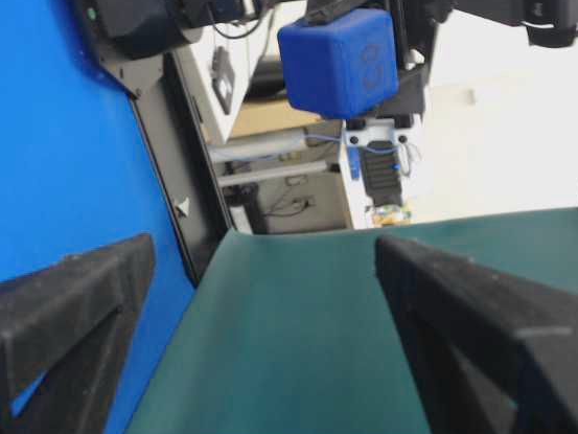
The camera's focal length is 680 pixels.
I'd like the distance from the camera to the point at (243, 166). I need it in centimeters. Digits only.

278.6

Taking depth into account, what's the distance between the point at (114, 333) and the point at (27, 202)? I need it in centimeters. Digits only.

47.0

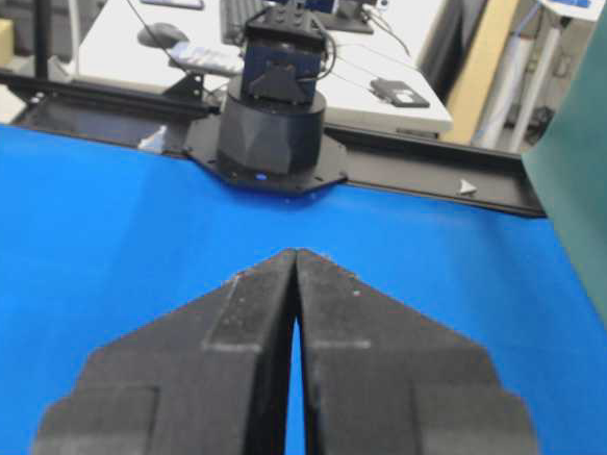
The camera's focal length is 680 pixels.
I'd like the distance from the camera to the point at (154, 109). I need it in centimeters. Digits only.

91.8

Taking depth into account, what's the distance between the point at (220, 7) and the point at (368, 222)? I need it in centimeters. Digits only.

81.5

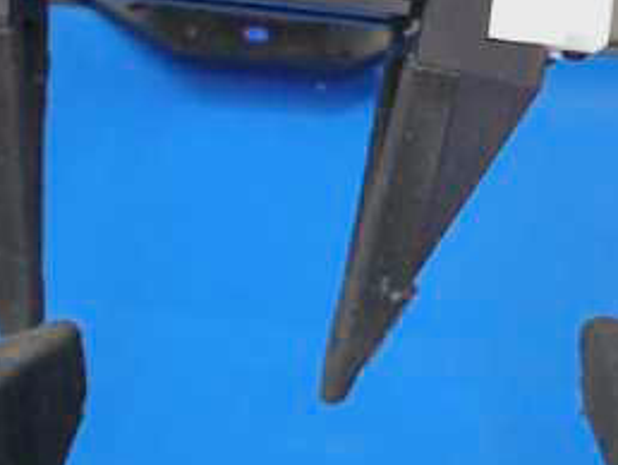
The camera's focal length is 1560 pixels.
I'd like the distance from the camera to the point at (180, 372). I need it in centimeters. Digits only.

58.2

Taking depth into account, what's the distance between the point at (20, 317) and the point at (180, 372)? I need it in centimeters. Digits only.

32.4

